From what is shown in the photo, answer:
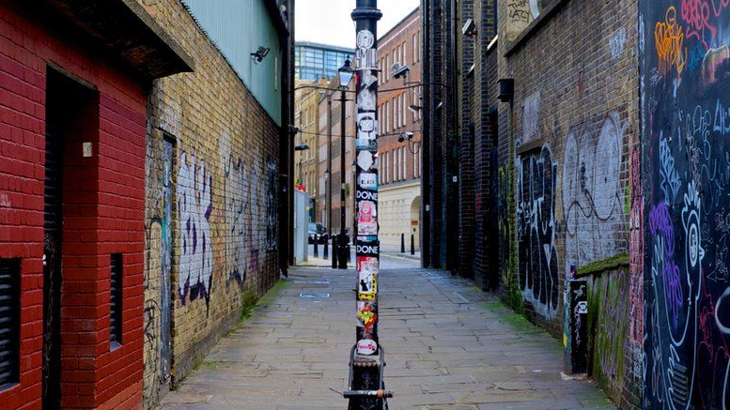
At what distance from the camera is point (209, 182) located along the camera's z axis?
1042cm

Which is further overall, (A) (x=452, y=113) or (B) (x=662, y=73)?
(A) (x=452, y=113)

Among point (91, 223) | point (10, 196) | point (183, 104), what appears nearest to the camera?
point (10, 196)

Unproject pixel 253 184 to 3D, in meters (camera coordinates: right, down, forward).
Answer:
(-1.90, -0.35, 15.07)

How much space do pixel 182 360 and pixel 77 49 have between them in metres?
3.95

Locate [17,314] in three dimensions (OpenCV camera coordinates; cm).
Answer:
(-190, 60, 487)

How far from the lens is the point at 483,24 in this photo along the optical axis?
18.5 metres

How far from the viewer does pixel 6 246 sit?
15.0ft

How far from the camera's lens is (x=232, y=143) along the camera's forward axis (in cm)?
1241

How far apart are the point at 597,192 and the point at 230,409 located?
14.7 ft

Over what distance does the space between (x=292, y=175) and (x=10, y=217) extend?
72.8 feet

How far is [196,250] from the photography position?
952 cm

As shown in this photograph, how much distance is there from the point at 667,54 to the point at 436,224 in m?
21.1

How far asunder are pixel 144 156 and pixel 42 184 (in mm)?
2167

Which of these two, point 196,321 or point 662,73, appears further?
point 196,321

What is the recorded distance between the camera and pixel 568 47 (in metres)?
10.8

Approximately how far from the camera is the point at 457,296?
17.2 metres

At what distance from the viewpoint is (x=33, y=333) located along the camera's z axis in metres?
5.05

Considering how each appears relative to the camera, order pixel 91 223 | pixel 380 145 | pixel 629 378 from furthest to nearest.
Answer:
pixel 380 145 → pixel 629 378 → pixel 91 223

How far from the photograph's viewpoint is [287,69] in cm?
2340

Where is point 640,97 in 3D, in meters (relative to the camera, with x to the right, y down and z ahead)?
(2.26, -0.89, 7.26)

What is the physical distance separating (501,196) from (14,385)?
39.4 feet
